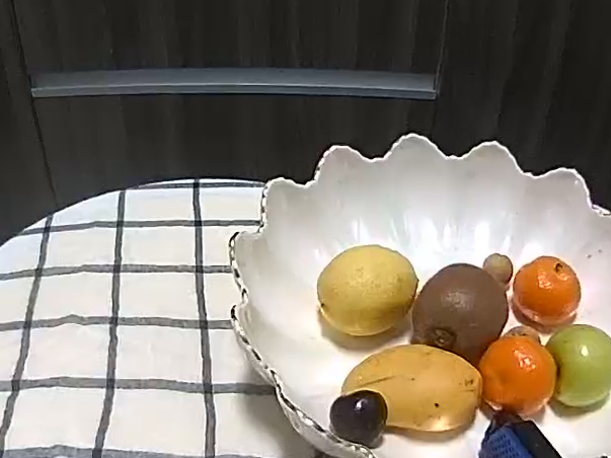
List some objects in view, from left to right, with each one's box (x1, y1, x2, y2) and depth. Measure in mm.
1. yellow lemon: [316, 244, 417, 336], 352 mm
2. dark purple fruit: [329, 390, 388, 448], 300 mm
3. brown kiwi: [411, 263, 509, 365], 337 mm

